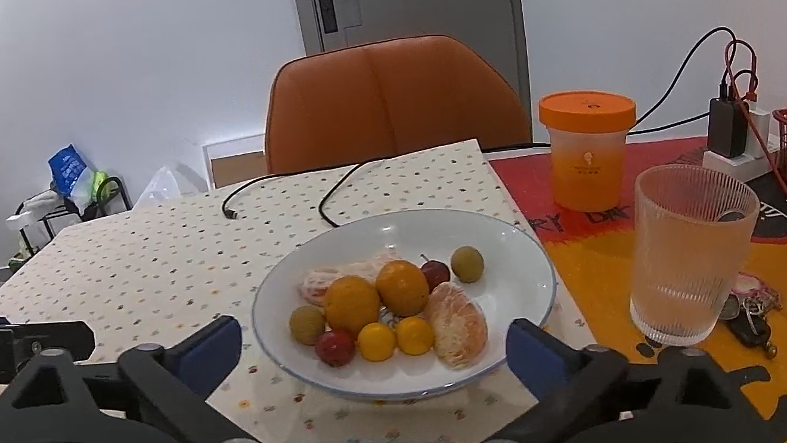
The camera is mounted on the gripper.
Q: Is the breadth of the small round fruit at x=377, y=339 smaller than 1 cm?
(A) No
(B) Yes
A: A
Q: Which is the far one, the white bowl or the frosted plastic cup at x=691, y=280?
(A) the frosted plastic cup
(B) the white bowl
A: B
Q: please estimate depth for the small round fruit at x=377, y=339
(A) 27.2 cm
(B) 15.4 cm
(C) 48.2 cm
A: A
